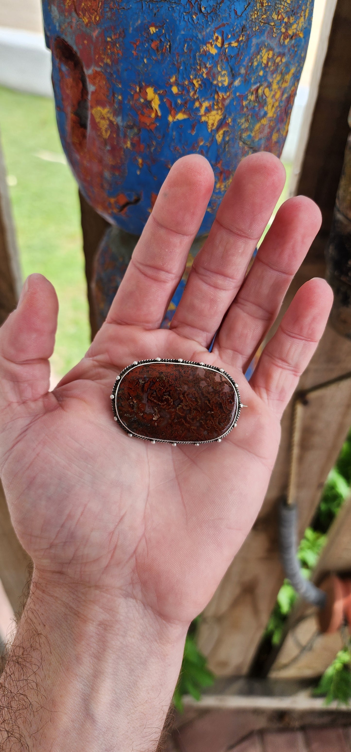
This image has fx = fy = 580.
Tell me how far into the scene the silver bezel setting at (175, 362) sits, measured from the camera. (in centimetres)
24.8
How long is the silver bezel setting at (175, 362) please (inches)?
2.2
